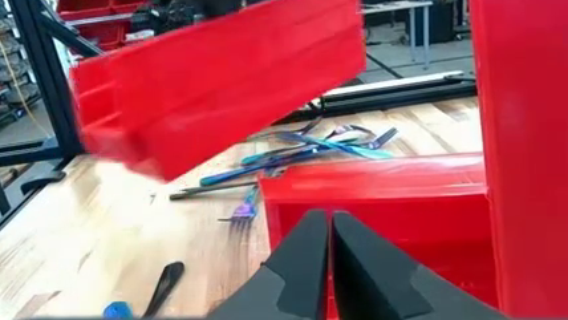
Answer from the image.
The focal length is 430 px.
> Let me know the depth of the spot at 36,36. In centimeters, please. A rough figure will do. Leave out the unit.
69
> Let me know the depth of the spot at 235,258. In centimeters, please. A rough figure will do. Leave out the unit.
41
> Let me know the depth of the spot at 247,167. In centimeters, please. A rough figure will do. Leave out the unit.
59
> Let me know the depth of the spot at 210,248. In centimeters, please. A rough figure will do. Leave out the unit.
43
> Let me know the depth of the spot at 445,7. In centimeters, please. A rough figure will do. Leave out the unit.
399
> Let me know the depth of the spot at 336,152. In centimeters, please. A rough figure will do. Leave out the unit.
60
